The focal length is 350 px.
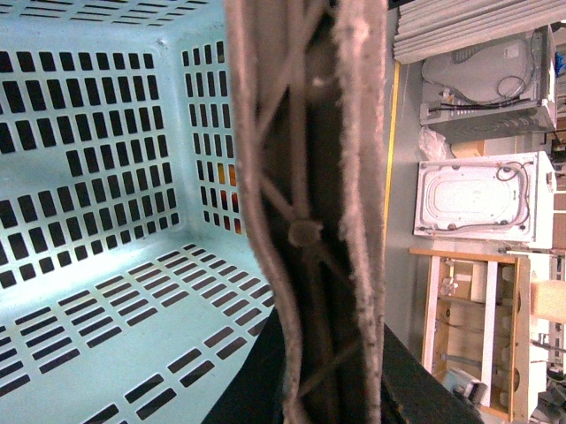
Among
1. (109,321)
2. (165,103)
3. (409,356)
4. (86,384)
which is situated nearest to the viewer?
(409,356)

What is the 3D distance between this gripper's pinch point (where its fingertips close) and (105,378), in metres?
0.192

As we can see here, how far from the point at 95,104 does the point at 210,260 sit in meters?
0.164

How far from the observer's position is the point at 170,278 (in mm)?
313

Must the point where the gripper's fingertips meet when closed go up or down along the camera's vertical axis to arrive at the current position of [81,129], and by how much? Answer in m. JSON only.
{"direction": "up", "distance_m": 0.089}

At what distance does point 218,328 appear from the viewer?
261mm

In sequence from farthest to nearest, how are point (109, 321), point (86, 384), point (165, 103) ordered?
point (165, 103)
point (109, 321)
point (86, 384)

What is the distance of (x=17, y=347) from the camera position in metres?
0.248

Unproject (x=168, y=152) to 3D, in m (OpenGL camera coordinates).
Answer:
(-0.108, 0.061, -0.335)

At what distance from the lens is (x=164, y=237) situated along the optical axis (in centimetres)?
35.1

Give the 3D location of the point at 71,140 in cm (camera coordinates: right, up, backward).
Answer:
(-16.4, 5.9, -27.2)

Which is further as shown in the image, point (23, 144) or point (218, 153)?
point (218, 153)

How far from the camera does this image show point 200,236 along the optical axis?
1.209 feet

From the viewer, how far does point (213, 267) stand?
32.7cm

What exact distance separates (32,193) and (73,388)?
0.144 meters

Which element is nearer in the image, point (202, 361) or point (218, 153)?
point (202, 361)

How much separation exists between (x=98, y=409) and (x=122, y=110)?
223 mm

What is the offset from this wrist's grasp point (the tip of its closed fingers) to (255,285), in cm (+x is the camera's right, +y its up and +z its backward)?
(-3.3, -3.9, -20.3)

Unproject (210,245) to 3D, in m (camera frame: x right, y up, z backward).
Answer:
(-0.074, -0.030, -0.360)

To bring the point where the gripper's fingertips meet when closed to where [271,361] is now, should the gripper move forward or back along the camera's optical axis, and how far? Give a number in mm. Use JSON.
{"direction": "back", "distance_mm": 26}

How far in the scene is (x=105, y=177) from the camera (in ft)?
0.976

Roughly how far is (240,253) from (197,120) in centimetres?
13.1

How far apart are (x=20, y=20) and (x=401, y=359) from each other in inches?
12.05

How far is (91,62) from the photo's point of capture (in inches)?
10.58

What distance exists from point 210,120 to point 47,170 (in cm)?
13.4

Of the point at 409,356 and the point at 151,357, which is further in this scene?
the point at 151,357

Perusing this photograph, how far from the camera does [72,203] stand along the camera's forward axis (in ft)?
0.929
